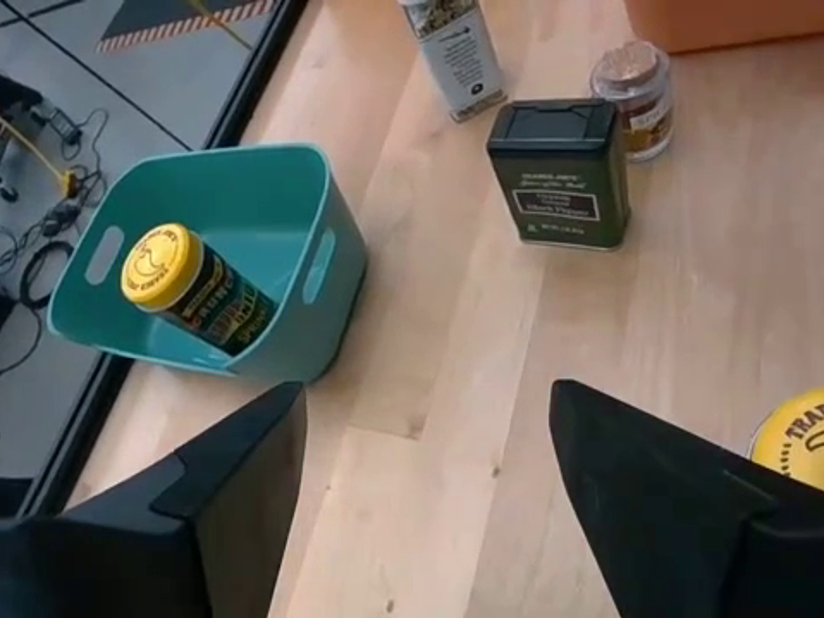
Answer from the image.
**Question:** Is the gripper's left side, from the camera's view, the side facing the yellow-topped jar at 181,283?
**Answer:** yes

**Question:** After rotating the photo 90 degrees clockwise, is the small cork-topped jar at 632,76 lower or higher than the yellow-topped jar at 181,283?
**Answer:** lower

